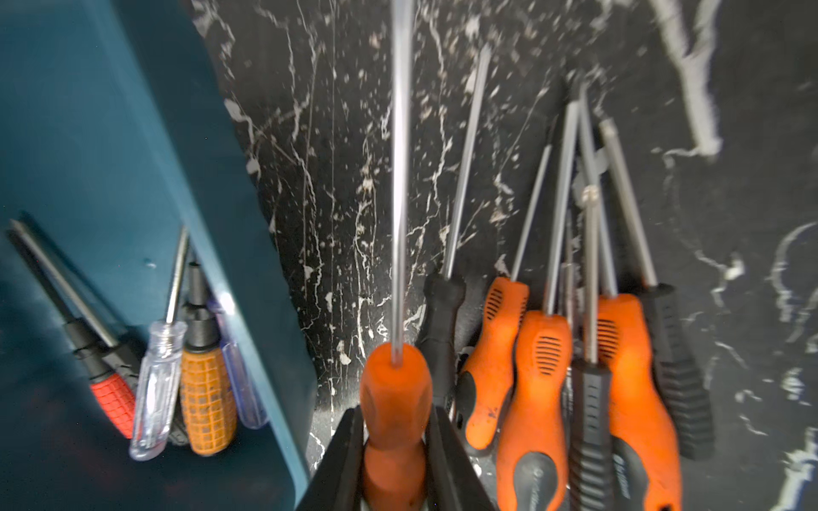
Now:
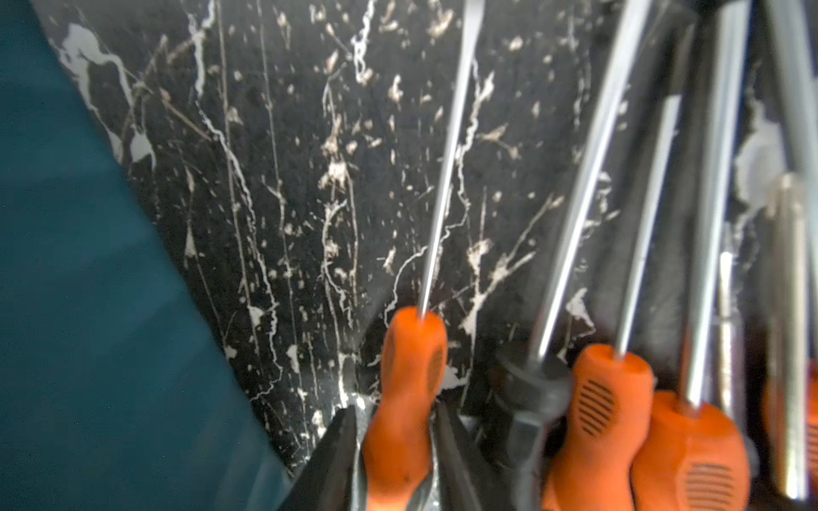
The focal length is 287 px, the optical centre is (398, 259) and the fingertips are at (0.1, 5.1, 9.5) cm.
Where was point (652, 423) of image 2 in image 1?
[524, 315]
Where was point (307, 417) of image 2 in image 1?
[333, 345]
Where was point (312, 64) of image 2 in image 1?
[358, 128]
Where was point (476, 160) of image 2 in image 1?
[443, 181]
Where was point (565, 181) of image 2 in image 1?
[490, 193]
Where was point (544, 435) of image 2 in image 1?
[452, 318]
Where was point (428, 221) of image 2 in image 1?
[417, 213]
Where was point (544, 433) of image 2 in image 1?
[452, 316]
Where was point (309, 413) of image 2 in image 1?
[335, 342]
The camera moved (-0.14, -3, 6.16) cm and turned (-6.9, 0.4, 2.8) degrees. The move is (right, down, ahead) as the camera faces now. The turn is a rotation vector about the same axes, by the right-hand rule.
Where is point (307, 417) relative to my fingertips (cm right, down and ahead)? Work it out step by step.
Match in image 1: (333, 345)
Lens distortion: small
With the camera's turn undone = (333, 345) rotated by (6.9, -0.4, -2.8) degrees = (336, 312)
Disparity in y = 312 - 417 = -105 px
Pixels from centre = 312 - 259 = 53 px
Depth = (focal length · move down - pixels from centre · move ahead) / disparity = (287 · (-3) - 53 · 6.16) / (-105) = (-861 - 326.48) / (-105) = -1187.48 / (-105) = 11.3 cm
Right of the camera ≈ -3.6 cm
Down from the camera ≈ 5.8 cm
Offset = (right, down, depth) - fingertips = (-3.6, 5.8, 11.3) - (0.1, 5.1, 9.5) = (-3.7, 0.7, 1.8) cm
If I closed now, would that point be between the fingertips? maybe
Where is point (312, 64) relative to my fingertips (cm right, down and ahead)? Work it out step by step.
Match in image 1: (358, 128)
Lens distortion: small
With the camera's turn undone = (358, 128) rotated by (6.9, -0.4, -2.8) degrees = (346, 86)
Disparity in x = 346 - 312 = 34 px
Pixels from centre = 346 - 398 = -52 px
Depth = (focal length · move right - pixels from centre · move ahead) / disparity = (287 · (-0.14) - (-52) · 6.16) / 34 = (-40.18 - (-320.32)) / 34 = 280.14 / 34 = 8.2 cm
Right of the camera ≈ -2.5 cm
Down from the camera ≈ -5.2 cm
Offset = (right, down, depth) - fingertips = (-2.5, -5.2, 8.2) - (0.1, 5.1, 9.5) = (-2.6, -10.3, -1.3) cm
If I closed now, would that point be between the fingertips? no
